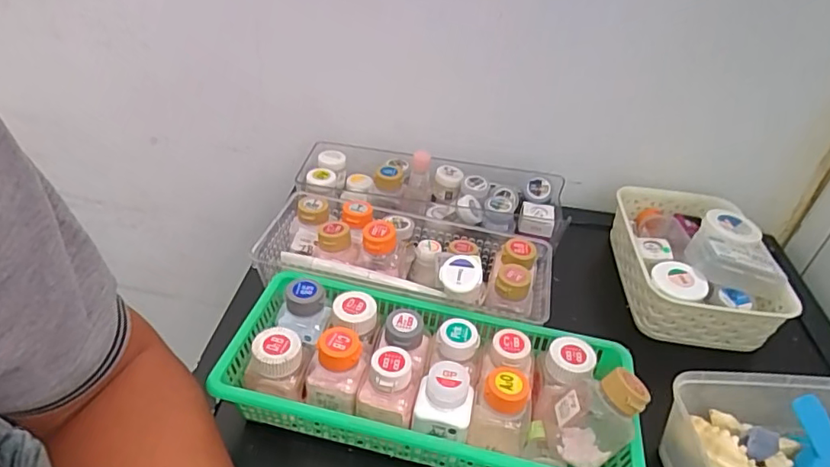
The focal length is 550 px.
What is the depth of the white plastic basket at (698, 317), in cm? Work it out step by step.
Opposite edges: (623, 291), (795, 293)
Real size: about 18.3 cm
Size in pixels = sqrt((795 - 623)^2 + (293 - 291)^2) = 172 px
Distance = focal length * real size / size in pixels = 550 * 18.3 / 172 = 58.5 cm
